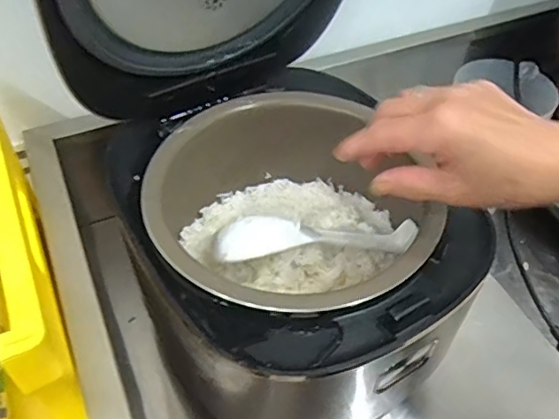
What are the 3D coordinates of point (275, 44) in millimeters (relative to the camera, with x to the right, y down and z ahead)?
(-4, -151, 508)

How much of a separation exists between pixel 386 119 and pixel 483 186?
0.07m

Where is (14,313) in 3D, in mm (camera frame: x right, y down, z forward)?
(-158, 62, 331)

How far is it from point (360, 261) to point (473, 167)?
175mm

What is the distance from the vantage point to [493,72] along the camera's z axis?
0.71m

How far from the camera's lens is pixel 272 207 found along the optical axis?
563mm

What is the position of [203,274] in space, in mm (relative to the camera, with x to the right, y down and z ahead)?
(-51, 44, 373)

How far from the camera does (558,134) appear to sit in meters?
0.32

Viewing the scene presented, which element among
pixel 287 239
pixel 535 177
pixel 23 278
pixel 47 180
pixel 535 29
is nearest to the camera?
pixel 535 177

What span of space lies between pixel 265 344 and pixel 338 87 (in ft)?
0.96

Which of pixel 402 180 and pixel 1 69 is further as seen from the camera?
pixel 1 69

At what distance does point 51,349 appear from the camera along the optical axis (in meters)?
0.34

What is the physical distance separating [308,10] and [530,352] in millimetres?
401

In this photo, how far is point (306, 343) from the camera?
358 millimetres

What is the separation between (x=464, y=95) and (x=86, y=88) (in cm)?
27.1

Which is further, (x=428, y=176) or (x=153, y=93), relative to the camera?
(x=153, y=93)

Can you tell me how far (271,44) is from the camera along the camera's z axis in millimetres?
506

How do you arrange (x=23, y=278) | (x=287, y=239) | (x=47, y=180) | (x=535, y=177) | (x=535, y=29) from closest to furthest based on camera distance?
1. (x=535, y=177)
2. (x=23, y=278)
3. (x=287, y=239)
4. (x=47, y=180)
5. (x=535, y=29)

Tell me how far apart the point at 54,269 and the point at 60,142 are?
0.16 meters

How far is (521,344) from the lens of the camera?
0.57 m

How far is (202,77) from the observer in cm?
48.8

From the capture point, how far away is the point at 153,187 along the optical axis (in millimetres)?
418

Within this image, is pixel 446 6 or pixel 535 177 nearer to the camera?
pixel 535 177
